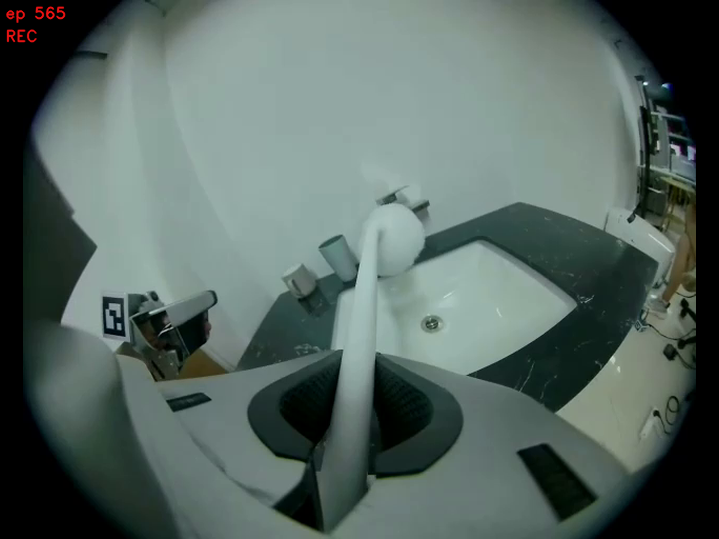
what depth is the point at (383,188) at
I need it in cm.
45.2 centimetres
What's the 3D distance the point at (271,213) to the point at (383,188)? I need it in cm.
36.8 centimetres
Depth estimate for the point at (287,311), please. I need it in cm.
48.4 centimetres
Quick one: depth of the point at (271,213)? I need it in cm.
47.0 centimetres
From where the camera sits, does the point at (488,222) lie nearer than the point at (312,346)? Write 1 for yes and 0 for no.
0
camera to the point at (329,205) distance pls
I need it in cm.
47.1 centimetres
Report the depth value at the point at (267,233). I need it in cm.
50.0 centimetres
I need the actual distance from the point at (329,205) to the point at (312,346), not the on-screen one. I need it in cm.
39.8 centimetres
